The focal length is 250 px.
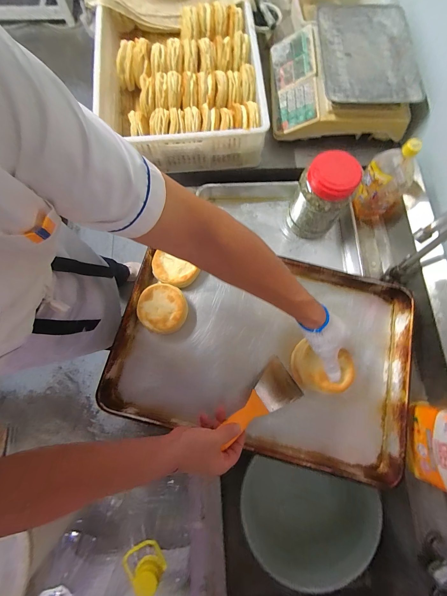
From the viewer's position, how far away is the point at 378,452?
20.25 inches

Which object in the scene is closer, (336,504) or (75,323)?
(75,323)

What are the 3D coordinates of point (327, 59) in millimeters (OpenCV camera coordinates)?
(274, -632, 659)

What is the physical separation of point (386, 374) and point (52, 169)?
68.1cm

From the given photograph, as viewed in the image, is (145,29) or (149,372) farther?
(145,29)

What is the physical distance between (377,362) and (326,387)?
0.616 ft

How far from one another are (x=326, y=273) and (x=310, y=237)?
0.461 ft

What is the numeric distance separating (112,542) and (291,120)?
1.73 metres

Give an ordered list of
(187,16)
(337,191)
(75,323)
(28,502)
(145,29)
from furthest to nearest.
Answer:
(145,29) > (187,16) > (75,323) > (337,191) > (28,502)

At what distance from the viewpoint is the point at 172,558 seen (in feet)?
3.23

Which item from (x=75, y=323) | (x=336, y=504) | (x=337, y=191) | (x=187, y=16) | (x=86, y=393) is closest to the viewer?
(x=337, y=191)

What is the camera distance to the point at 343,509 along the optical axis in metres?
0.63

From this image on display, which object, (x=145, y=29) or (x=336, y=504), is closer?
(x=336, y=504)

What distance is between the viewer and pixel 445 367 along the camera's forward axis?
0.55 m

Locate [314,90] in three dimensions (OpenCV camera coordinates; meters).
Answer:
(0.245, -0.556, 0.668)

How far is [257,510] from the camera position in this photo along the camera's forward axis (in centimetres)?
64.4

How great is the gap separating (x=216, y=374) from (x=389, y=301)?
1.458 ft

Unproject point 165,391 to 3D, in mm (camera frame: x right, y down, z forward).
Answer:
(-123, 199, 529)

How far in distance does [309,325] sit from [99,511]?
124.0 centimetres

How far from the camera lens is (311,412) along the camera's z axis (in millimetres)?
545

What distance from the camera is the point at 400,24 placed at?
697 millimetres

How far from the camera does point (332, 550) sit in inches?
23.56

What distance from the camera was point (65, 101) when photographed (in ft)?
0.65
